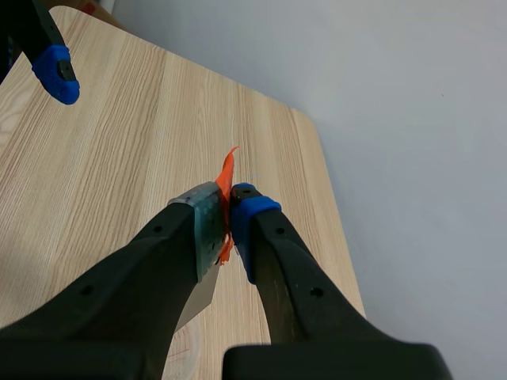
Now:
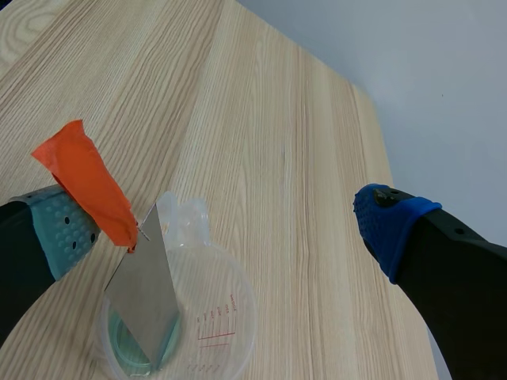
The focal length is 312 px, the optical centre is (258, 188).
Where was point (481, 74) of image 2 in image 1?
[394, 90]
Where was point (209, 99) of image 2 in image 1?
[160, 156]
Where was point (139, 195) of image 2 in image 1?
[110, 253]
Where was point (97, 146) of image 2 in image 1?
[72, 219]
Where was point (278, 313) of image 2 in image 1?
[234, 325]
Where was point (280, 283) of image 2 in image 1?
[234, 300]
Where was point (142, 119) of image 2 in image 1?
[106, 188]
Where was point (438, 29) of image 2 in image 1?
[353, 57]
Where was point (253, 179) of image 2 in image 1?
hidden
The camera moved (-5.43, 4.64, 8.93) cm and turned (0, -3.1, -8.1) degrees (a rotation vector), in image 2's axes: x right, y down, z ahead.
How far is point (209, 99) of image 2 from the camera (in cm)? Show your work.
In image 1: (160, 156)
Lens distortion: small
With the camera's turn undone = (160, 156) rotated by (0, 3.1, 8.1) degrees = (184, 144)
Parallax in y = 144 - 99 = 45 px
Pixels from centre = 144 - 188 = -44 px
Depth = (focal length × move down - pixels from centre × move ahead) / parallax = (312 × 4.64 - (-44) × 8.93) / 45 = (1447.68 - (-392.92)) / 45 = 1840.6 / 45 = 40.9 cm
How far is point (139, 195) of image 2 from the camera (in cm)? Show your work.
In image 1: (110, 253)
Lens distortion: small
With the camera's turn undone = (110, 253) rotated by (0, 3.1, 8.1) degrees = (123, 232)
Parallax in y = 232 - 195 = 37 px
Pixels from centre = 232 - 188 = 44 px
Depth = (focal length × move down - pixels from centre × move ahead) / parallax = (312 × 4.64 - 44 × 8.93) / 37 = (1447.68 - 392.92) / 37 = 1054.76 / 37 = 28.5 cm
